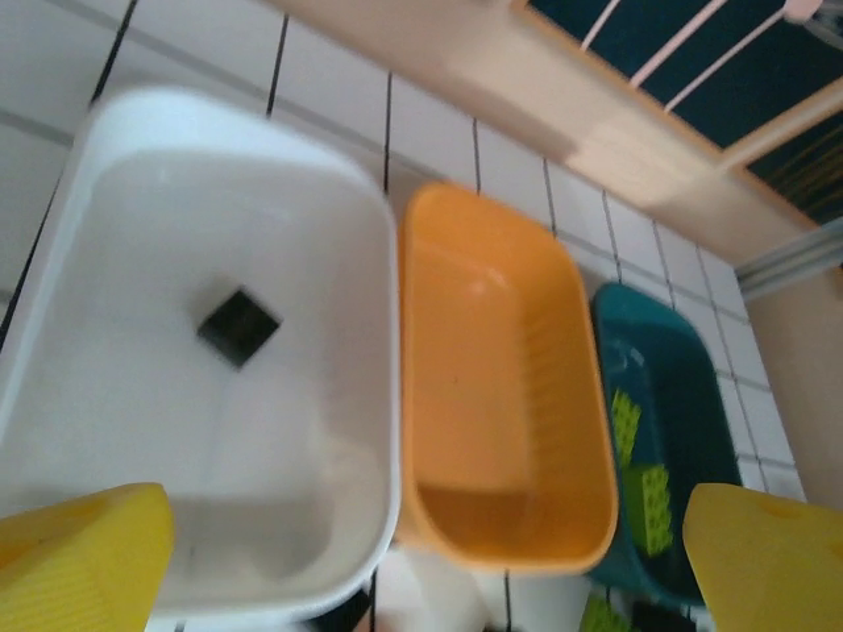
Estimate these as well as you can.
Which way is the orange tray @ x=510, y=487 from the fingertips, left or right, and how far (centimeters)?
My estimate is 6.2 centimeters right.
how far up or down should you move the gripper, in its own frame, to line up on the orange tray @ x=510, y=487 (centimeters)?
The gripper should go 19.8 centimeters down.
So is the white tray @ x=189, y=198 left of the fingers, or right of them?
Hmm, left.
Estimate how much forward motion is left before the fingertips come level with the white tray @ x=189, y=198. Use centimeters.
Estimated 24.1 centimeters.
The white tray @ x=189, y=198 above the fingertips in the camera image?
Yes.
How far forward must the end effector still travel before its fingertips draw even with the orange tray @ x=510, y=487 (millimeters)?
Approximately 207 millimeters.
